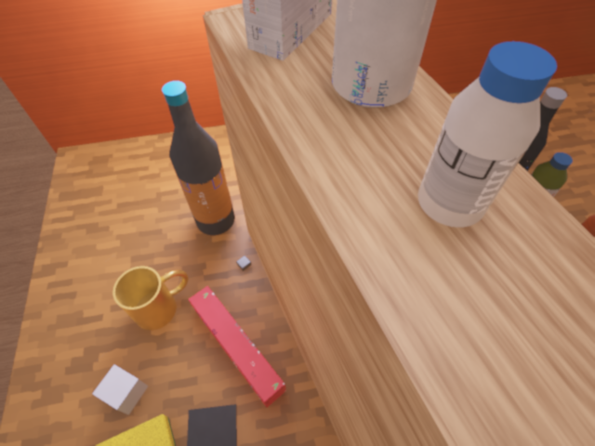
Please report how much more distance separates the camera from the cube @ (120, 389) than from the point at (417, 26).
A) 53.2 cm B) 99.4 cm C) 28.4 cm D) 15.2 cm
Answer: C)
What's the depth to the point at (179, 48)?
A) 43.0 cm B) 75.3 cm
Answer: B)
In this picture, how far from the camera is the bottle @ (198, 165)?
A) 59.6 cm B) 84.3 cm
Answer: A)
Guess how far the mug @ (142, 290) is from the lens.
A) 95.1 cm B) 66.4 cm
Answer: B)
